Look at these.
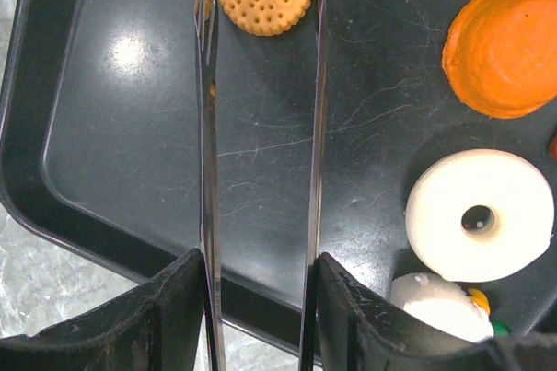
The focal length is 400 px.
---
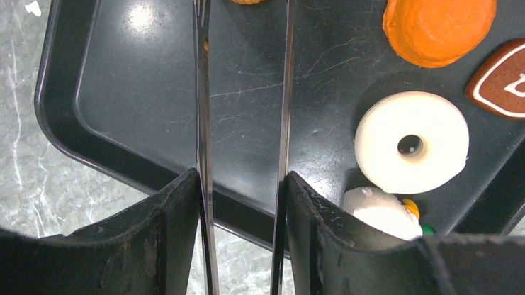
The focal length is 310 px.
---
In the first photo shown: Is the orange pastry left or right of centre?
right

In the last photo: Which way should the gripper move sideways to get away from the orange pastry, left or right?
left

